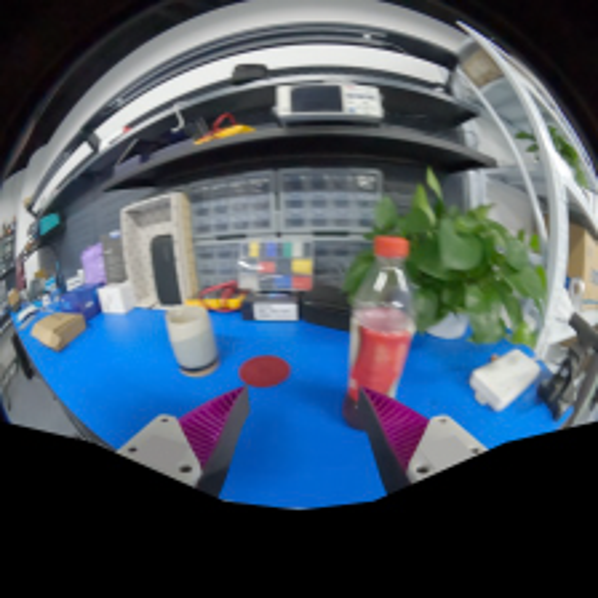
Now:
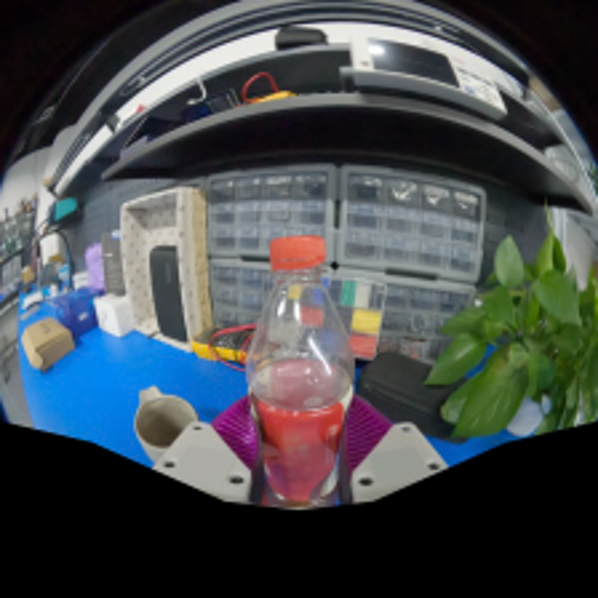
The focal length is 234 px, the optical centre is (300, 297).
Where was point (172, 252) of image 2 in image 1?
[168, 238]
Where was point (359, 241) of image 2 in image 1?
[293, 217]
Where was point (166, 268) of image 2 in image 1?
[164, 250]
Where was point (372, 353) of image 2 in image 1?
[309, 287]
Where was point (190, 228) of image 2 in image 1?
[181, 220]
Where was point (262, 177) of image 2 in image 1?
[226, 182]
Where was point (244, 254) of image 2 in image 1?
[218, 235]
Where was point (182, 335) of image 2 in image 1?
[178, 299]
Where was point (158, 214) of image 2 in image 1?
[151, 215]
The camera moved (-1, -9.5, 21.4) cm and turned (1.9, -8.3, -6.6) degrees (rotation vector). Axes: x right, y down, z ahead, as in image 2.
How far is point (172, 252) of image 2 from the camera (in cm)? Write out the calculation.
Same point in image 1: (168, 238)
Lens distortion: too large to triangulate
Depth by eye ~ 40.4 cm
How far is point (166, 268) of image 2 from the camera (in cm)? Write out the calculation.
Same point in image 1: (164, 250)
Lens distortion: too large to triangulate
Depth by eye ~ 42.0 cm
